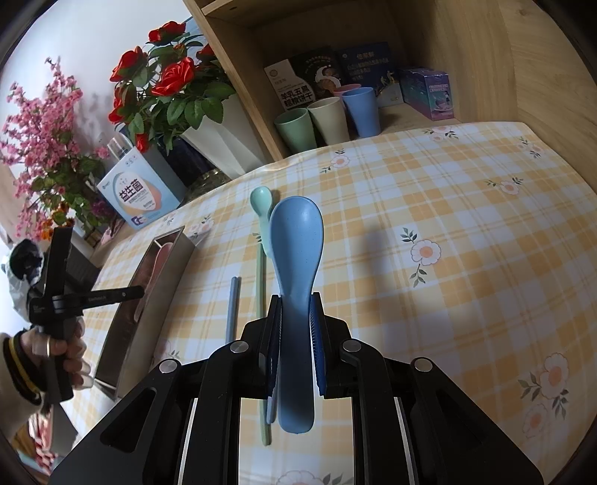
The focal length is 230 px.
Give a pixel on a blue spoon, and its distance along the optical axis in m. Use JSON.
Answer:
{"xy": [297, 239], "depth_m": 0.149}

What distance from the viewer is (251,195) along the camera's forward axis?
357 mm

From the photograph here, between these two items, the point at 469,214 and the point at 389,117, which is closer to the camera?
the point at 469,214

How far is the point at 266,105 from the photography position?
38.8 centimetres

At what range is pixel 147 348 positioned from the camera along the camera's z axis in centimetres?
23.2

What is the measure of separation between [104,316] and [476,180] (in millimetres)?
711

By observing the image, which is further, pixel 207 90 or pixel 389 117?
pixel 389 117

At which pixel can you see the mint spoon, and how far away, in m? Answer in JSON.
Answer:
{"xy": [261, 200], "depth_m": 0.346}

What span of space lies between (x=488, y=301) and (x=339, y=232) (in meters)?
0.173

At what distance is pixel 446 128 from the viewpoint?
1.032ft

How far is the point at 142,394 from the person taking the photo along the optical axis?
1.93 inches

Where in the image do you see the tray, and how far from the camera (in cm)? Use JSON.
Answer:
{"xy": [149, 299], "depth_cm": 25.6}

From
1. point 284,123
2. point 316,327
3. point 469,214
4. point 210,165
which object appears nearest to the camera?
point 316,327

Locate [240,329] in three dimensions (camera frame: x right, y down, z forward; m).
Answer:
(-0.054, 0.083, 0.219)

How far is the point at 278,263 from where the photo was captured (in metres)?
0.142

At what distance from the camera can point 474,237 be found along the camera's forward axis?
0.578 ft

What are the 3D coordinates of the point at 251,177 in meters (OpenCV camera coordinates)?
(-0.084, -0.137, 0.431)

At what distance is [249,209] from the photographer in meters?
0.370

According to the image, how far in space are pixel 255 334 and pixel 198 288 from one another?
23.3 centimetres

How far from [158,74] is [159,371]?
0.553 m
